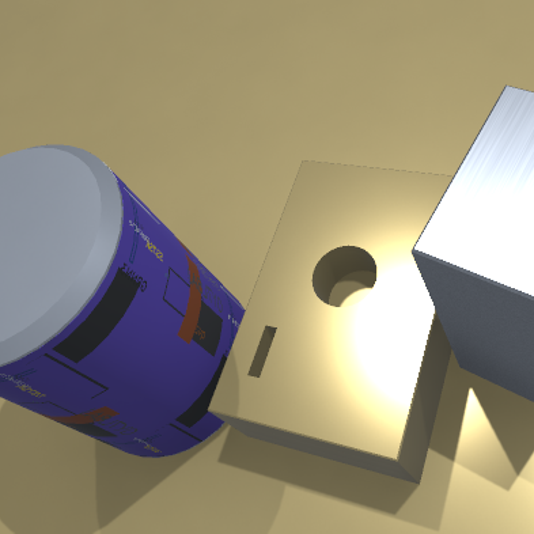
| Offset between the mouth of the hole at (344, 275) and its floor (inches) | 0.8 |
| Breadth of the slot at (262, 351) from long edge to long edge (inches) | 0.2 |
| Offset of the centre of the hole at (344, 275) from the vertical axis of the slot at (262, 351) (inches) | 1.5 |
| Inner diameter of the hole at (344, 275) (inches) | 0.9 |
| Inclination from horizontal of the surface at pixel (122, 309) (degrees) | 90 |
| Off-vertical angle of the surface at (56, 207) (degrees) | 90 |
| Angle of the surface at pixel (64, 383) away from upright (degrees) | 0 |
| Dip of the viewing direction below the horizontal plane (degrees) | 55 |
